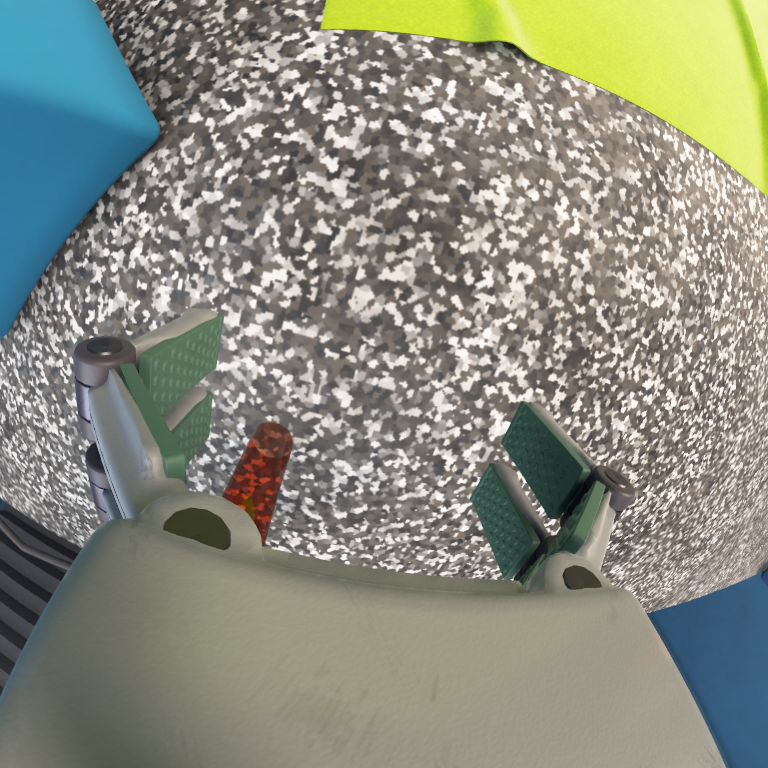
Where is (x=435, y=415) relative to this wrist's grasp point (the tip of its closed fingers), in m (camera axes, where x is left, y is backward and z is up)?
(-0.036, -0.061, -0.004)

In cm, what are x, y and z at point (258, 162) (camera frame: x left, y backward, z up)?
(5.8, -13.3, 10.3)

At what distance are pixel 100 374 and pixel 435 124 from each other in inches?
6.40

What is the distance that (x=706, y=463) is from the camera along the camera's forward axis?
0.232 meters

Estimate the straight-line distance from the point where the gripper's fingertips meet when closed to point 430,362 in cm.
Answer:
6.3

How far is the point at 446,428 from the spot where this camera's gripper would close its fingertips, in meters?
0.079

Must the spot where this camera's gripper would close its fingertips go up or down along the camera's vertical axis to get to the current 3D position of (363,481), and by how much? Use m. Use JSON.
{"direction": "down", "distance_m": 0.045}

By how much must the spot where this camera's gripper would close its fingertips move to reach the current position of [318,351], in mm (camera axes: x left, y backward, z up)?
(24, -43, 29)

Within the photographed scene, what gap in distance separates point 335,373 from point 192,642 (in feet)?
0.519

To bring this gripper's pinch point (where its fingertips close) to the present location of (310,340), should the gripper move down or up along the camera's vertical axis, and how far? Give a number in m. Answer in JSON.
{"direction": "up", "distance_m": 0.035}

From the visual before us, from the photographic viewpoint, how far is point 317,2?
98 millimetres

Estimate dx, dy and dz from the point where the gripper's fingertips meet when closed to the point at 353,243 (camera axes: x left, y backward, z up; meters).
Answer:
(0.006, -0.024, 0.078)

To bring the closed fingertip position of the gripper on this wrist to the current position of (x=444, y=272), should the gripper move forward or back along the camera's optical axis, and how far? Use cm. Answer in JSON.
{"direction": "forward", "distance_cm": 3.2}

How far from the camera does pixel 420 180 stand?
5.59 inches

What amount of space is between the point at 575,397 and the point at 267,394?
7.00 inches

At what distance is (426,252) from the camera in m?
0.156

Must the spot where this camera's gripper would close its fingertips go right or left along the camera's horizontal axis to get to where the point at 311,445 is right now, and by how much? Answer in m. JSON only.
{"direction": "left", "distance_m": 0.033}

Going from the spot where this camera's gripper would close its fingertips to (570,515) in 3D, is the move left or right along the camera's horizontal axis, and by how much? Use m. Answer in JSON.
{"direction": "right", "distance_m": 0.064}

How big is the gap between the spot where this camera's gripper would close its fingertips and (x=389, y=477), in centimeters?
8.8

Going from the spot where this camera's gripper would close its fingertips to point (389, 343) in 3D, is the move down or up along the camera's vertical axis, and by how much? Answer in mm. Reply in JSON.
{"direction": "up", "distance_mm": 33}
